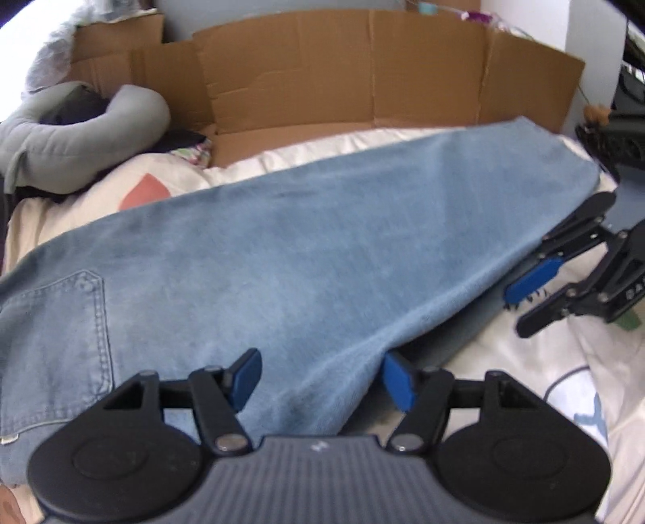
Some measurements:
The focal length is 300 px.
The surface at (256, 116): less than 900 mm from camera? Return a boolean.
True

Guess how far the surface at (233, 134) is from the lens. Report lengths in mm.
~405 mm

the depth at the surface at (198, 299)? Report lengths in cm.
~19 cm

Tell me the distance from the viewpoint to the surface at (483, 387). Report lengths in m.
~0.08 m

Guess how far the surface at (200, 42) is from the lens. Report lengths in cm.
~28 cm

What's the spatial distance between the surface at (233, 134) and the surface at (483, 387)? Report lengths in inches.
~18 in

